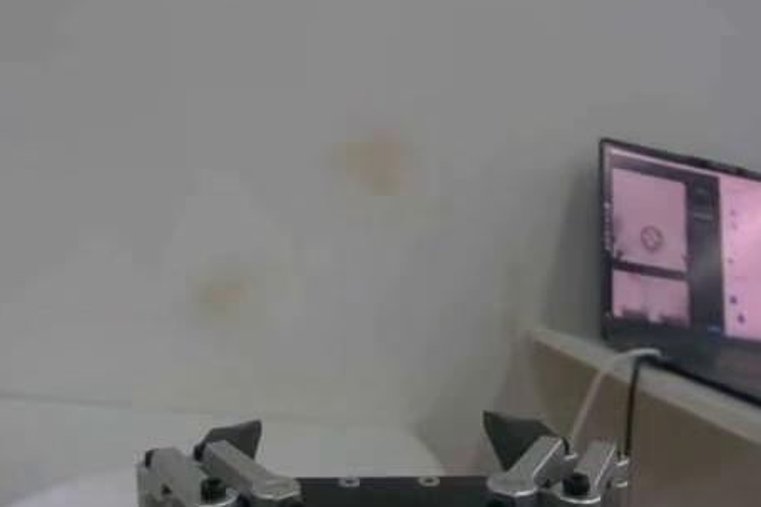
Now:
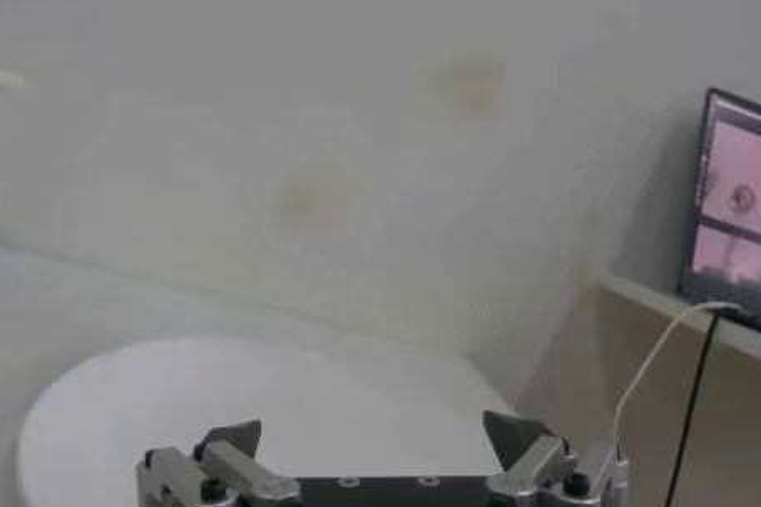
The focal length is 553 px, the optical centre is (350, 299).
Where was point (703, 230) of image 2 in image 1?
[617, 274]
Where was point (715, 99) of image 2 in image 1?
[607, 148]
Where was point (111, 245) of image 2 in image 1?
[21, 371]
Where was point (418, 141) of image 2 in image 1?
[328, 224]
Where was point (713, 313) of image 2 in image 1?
[634, 362]
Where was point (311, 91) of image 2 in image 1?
[213, 190]
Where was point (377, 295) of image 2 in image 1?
[308, 381]
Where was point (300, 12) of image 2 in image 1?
[192, 117]
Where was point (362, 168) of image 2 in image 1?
[275, 258]
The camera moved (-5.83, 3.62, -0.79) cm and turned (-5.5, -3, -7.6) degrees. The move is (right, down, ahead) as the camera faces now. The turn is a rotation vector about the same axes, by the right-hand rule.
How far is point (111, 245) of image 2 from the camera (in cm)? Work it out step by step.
Same point in image 1: (21, 371)
Lens distortion: small
Without the rotation = (21, 371) rotated by (5.5, 3, 7.6) degrees = (57, 276)
Shift in x = 57 - 111 = -54 px
Pixels from centre = 57 - 350 = -293 px
Depth = (focal length * move right - pixels from centre * move ahead) / shift = (553 * (-5.83) - (-293) * (-0.79)) / (-54) = (-3223.99 - 231.47) / (-54) = -3455.46 / (-54) = 64.0 cm
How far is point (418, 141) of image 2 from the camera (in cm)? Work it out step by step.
Same point in image 1: (328, 224)
Lens distortion: small
Without the rotation = (328, 224) rotated by (5.5, 3, 7.6) degrees = (371, 169)
Shift in x = 371 - 418 = -47 px
Pixels from centre = 371 - 350 = 21 px
Depth = (focal length * move right - pixels from centre * move ahead) / shift = (553 * (-5.83) - 21 * (-0.79)) / (-47) = (-3223.99 - (-16.59)) / (-47) = -3207.4 / (-47) = 68.2 cm
